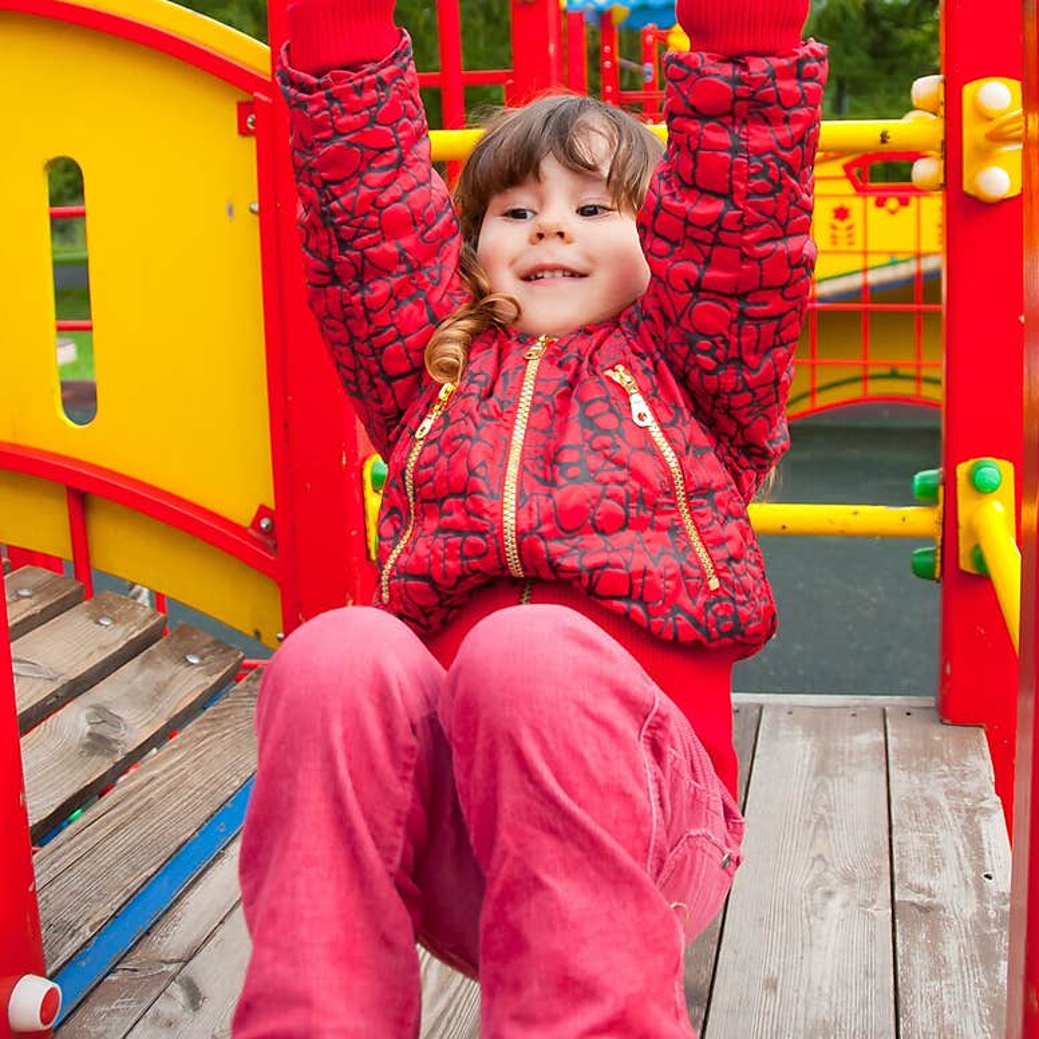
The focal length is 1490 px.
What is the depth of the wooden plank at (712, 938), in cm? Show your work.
Endpoints: (749, 701), (691, 1021)
Physical size ≈ 28.9 cm
Size in pixels = √((749 − 691)² + (1021 − 701)²) = 325 px
Depth = focal length × physical size ÷ size in pixels = 1490 × 28.9 ÷ 325 = 132.5 cm
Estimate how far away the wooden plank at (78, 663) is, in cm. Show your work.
Endpoints: (18, 716), (163, 617)
Physical size ≈ 25.6 cm
Size in pixels = √((163 − 18)² + (716 − 617)²) = 176 px
Depth = focal length × physical size ÷ size in pixels = 1490 × 25.6 ÷ 176 = 216.7 cm
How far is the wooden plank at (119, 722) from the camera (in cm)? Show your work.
Endpoints: (29, 816), (234, 650)
Physical size ≈ 35.3 cm
Size in pixels = √((234 − 29)² + (816 − 650)²) = 264 px
Depth = focal length × physical size ÷ size in pixels = 1490 × 35.3 ÷ 264 = 199.2 cm
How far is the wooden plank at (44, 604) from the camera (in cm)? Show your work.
Endpoints: (6, 598), (83, 598)
Physical size ≈ 12.0 cm
Size in pixels = 83 − 6 = 77 px
Depth = focal length × physical size ÷ size in pixels = 1490 × 12.0 ÷ 77 = 232.2 cm
